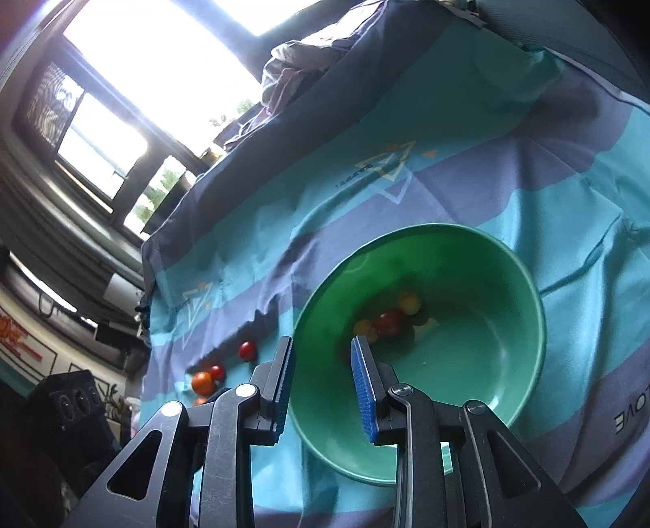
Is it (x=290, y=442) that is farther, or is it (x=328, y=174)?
(x=328, y=174)

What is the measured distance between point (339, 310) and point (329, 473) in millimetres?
167

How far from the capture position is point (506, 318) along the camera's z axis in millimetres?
156

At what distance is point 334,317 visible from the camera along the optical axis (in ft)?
0.831

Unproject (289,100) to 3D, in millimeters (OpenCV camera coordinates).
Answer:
(-81, -417, 475)

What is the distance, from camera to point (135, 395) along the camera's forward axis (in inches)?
62.68

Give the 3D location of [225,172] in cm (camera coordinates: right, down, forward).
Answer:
(-25.9, -27.9, 57.9)

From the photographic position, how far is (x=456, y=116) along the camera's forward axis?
358 millimetres

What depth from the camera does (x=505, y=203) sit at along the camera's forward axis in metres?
0.235

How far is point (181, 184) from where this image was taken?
117.9 cm

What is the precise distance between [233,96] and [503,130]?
1246 millimetres

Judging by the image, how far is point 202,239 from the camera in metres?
0.634

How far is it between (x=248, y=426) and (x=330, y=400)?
162 mm

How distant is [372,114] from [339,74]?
11.8 cm

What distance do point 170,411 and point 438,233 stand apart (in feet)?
0.696

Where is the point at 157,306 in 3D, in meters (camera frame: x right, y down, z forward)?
(-0.541, 0.092, 0.679)

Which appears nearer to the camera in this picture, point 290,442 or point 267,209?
point 290,442

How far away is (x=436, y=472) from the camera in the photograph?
0.135ft

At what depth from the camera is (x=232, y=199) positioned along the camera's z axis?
0.597m

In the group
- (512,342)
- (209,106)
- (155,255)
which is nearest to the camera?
(512,342)

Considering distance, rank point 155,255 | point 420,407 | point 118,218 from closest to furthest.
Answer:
point 420,407 → point 155,255 → point 118,218

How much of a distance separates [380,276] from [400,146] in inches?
13.23

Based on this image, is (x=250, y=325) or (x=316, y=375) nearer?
(x=316, y=375)
